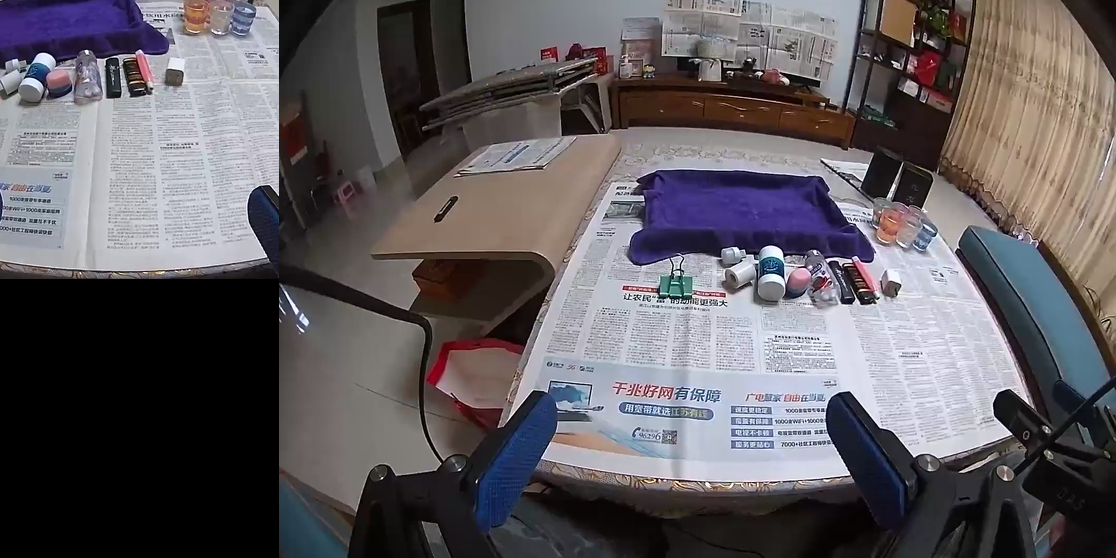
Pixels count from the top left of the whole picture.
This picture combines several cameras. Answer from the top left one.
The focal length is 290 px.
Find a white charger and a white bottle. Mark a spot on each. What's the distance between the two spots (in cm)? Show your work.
White charger: pixel (175, 71), depth ≈ 41.1 cm
White bottle: pixel (36, 75), depth ≈ 39.7 cm
Offset across the image ≈ 19.8 cm
Depth offset = 41.1 − 39.7 = 1.4 cm
Distance = √(offset across the image² + depth offset²) = √(19.8² + 1.4²) = 19.8 cm
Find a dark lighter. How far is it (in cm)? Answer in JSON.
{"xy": [131, 75], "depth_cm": 42.3}
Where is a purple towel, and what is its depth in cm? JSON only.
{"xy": [59, 23], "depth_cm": 55.2}
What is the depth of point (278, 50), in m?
0.484
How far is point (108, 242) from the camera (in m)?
0.264
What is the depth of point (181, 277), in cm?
23.7
